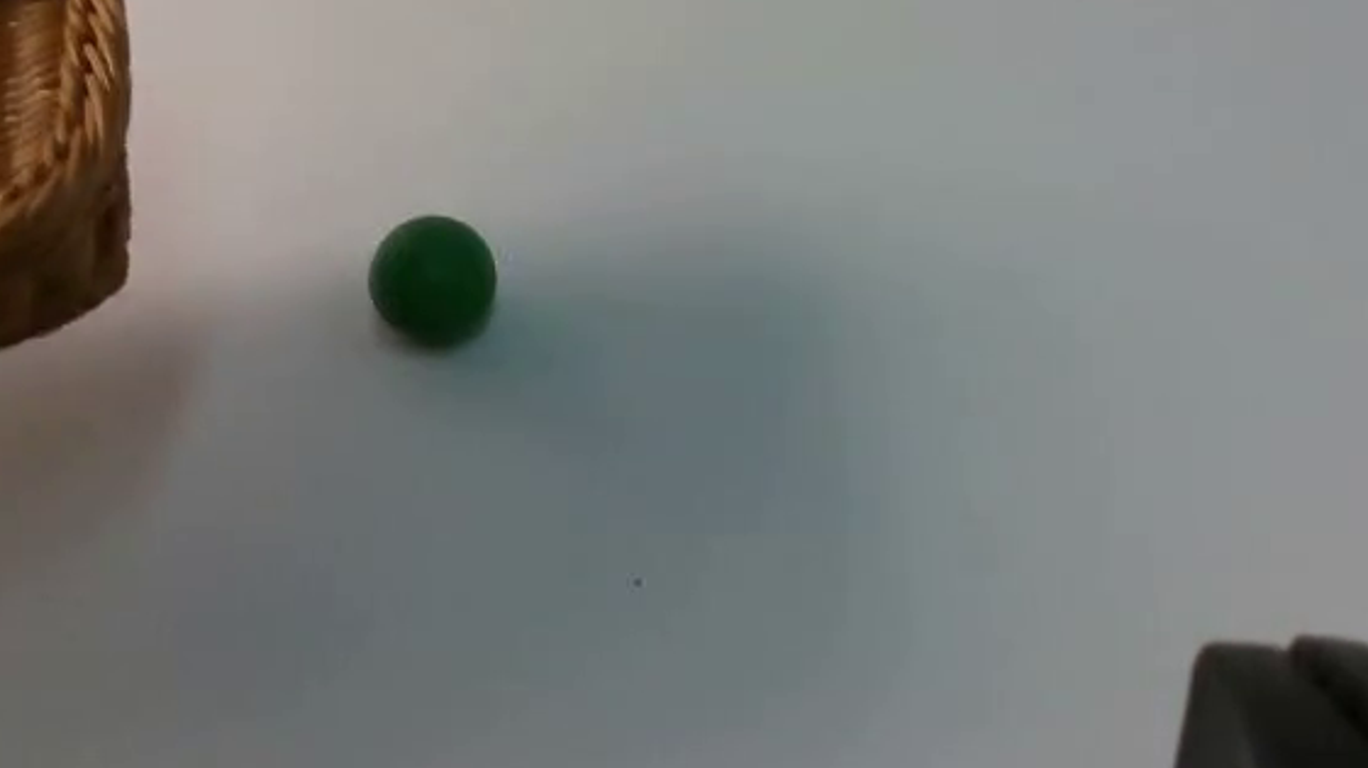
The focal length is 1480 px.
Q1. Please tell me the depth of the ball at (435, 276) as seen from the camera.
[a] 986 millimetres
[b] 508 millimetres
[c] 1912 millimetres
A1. b

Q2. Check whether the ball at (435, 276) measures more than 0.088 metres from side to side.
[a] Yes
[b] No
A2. b

